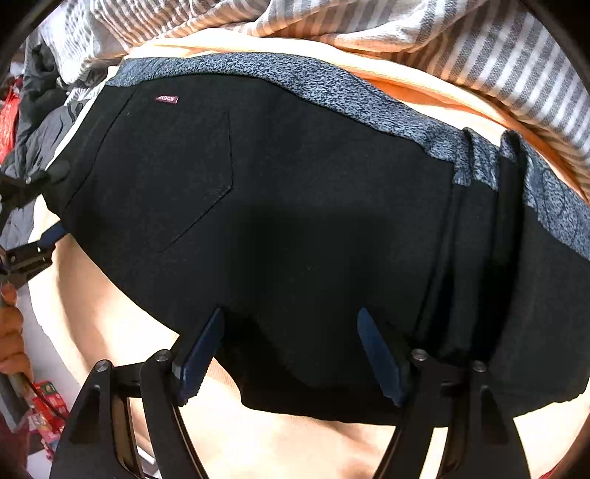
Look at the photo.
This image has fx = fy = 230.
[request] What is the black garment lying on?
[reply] The black garment is lying on a peach-coloured cloth.
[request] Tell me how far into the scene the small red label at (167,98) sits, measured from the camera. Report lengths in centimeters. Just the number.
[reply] 13.1
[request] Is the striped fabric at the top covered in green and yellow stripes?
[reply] No, its stripes are grey and white.
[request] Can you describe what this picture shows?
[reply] A black garment with a speckled grey band is spread over peach fabric, with striped cloth behind it and black gripper jaws with dark blue tips in the foreground.
